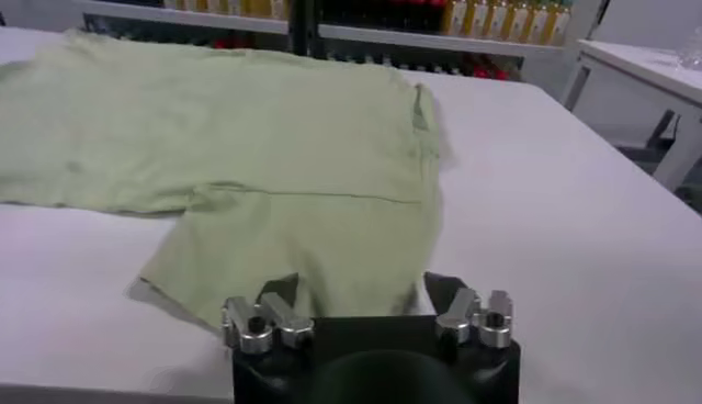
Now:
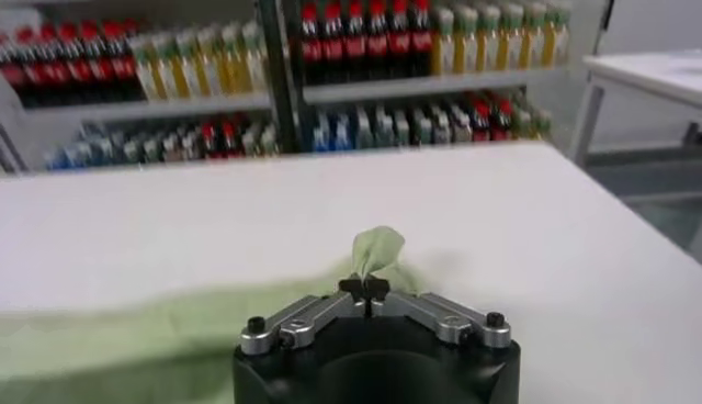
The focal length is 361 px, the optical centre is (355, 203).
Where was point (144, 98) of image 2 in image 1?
[160, 1]
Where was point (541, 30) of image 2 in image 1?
[545, 8]
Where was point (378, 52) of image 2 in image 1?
[397, 1]
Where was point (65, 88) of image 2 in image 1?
out of view
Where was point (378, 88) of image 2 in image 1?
[391, 34]
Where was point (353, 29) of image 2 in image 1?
out of view
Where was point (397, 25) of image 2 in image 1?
out of view
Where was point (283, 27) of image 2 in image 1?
out of view
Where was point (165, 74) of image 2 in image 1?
out of view
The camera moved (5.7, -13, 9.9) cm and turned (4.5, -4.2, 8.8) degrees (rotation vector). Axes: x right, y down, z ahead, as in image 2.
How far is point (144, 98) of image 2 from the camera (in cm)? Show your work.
In image 1: (160, 1)
Lens distortion: small
With the camera's turn undone = (160, 1) rotated by (-4.5, 4.2, -8.8) degrees = (175, 71)
Disparity in x = 175 - 144 = 31 px
Pixels from centre = 175 - 355 = -180 px
Depth = (focal length * move right - pixels from centre * move ahead) / disparity = (361 * 5.7 - (-180) * 9.9) / 31 = (2057.7 - (-1782)) / 31 = 3839.7 / 31 = 123.9 cm
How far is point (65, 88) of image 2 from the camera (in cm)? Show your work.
In image 1: out of view, so can't triangulate
Estimated depth ~ 119.9 cm
